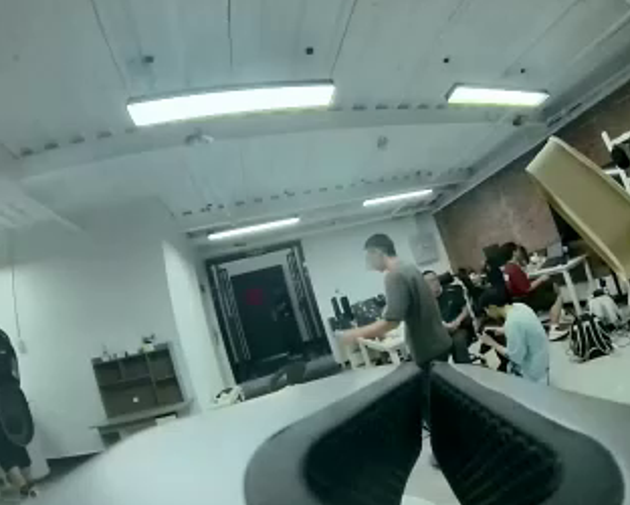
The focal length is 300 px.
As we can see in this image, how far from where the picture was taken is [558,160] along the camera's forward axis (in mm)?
227

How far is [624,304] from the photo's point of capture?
232.0 centimetres

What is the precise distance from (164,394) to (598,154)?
5.906 meters

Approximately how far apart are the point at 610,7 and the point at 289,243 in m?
6.081

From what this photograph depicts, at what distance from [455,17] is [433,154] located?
277.3cm

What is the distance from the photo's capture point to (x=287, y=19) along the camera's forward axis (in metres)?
1.681

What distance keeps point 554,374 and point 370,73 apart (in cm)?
321.5

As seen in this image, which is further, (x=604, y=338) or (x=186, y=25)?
(x=604, y=338)

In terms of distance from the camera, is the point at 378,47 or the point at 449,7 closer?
the point at 449,7

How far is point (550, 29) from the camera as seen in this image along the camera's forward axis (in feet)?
5.626

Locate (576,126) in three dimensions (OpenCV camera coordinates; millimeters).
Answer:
(3438, -1690, 2855)

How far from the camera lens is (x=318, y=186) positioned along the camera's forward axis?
4692 millimetres

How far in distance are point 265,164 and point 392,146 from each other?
5.398 feet

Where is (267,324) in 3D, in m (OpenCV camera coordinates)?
(-0.954, 1.405, 6.271)

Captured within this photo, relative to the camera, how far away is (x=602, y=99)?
7.805ft

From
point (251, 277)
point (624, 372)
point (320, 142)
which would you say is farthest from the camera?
point (251, 277)

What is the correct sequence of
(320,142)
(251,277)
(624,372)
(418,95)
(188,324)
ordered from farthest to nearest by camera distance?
(251,277)
(188,324)
(320,142)
(418,95)
(624,372)

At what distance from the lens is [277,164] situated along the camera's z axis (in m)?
3.712

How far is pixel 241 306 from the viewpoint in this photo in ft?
20.569

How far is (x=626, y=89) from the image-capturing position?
2.023m

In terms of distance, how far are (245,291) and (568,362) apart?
5534 mm

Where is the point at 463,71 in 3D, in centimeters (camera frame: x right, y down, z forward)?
(133.1, -175.0, 235.5)

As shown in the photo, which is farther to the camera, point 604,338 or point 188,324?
point 188,324
